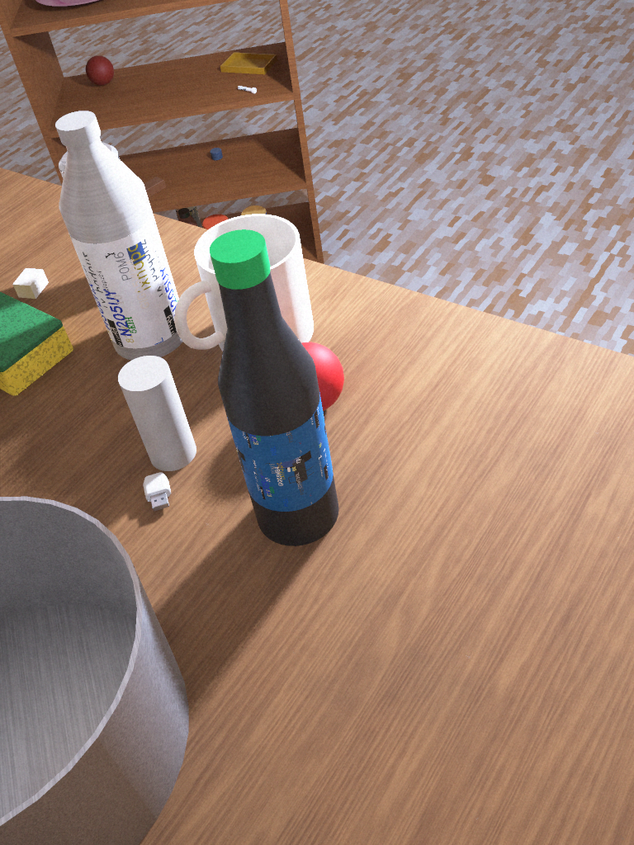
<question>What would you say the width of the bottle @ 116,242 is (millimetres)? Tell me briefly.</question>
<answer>Measured across, the bottle @ 116,242 comes to 67 mm.</answer>
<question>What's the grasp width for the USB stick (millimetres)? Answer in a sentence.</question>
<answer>A gripper closing on the USB stick needs an opening of about 18 mm.</answer>
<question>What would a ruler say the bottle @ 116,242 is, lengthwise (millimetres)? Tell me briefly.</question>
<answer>The longest measurement of the bottle @ 116,242 is around 213 mm.</answer>
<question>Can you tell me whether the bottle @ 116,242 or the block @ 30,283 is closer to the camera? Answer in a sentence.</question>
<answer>When the bottle @ 116,242 and the block @ 30,283 are compared by distance to the camera, the closer is the bottle.</answer>
